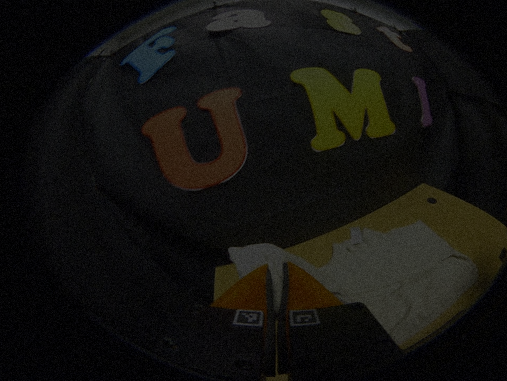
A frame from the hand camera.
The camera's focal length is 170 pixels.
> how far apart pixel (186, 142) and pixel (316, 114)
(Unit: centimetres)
The distance is about 36.8 centimetres.
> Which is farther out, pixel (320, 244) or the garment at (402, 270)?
My answer is pixel (320, 244).
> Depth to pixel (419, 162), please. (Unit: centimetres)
Around 46.3 centimetres.
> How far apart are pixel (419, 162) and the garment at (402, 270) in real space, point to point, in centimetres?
Best guess: 55.7 centimetres.
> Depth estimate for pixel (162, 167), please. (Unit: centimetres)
Close to 45.1 centimetres.
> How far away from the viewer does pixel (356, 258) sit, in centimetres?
Close to 39.0 centimetres.
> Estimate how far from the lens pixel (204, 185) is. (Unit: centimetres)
47.5 centimetres.
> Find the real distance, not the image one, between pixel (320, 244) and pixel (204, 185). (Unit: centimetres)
Around 43.3 centimetres.
